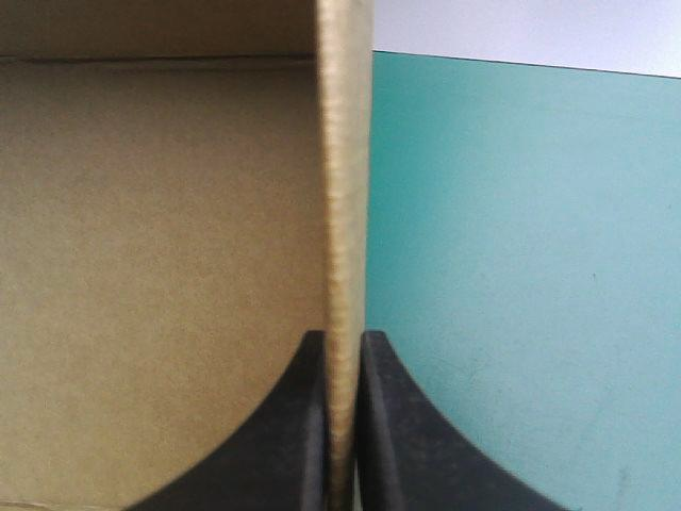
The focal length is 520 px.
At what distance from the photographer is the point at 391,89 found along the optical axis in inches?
22.35

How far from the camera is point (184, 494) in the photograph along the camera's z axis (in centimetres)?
6.1

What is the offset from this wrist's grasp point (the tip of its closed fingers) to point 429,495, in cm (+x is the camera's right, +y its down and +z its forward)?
(0.9, -0.1, -6.0)

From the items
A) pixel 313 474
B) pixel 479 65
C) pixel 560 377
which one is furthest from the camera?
pixel 479 65

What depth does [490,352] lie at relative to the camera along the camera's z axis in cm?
41.9

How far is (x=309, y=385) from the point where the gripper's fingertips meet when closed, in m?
0.03

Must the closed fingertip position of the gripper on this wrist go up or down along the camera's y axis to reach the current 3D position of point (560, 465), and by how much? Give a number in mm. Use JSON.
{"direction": "down", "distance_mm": 132}

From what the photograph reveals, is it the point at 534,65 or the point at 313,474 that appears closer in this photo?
the point at 313,474

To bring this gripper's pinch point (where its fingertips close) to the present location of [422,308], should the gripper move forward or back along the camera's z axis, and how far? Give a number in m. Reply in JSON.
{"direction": "forward", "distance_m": 0.325}

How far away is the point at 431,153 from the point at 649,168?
0.19 meters

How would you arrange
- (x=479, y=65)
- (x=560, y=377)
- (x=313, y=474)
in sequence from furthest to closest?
(x=479, y=65) → (x=560, y=377) → (x=313, y=474)

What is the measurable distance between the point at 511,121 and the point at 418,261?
0.17 metres

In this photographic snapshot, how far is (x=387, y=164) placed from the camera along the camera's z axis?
0.53 metres

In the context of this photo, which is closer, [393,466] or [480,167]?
[393,466]

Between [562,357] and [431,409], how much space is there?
1.181 ft

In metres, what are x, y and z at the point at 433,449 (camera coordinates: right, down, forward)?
(0.013, 0.031, 0.074)

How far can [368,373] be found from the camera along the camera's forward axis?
9.7cm

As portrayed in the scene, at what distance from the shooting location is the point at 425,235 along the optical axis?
1.570 feet

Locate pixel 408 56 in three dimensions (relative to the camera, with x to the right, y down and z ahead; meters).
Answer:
(0.076, -0.192, 0.583)

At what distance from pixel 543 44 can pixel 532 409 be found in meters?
0.36

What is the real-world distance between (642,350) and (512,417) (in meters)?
0.11

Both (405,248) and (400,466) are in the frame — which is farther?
(405,248)

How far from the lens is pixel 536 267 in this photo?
1.453ft

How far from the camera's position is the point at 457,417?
402 mm

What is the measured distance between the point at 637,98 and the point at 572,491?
1.144ft

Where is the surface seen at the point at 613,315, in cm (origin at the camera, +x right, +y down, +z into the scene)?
(21.2, 6.6, 41.0)

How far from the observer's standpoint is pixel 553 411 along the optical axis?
389 mm
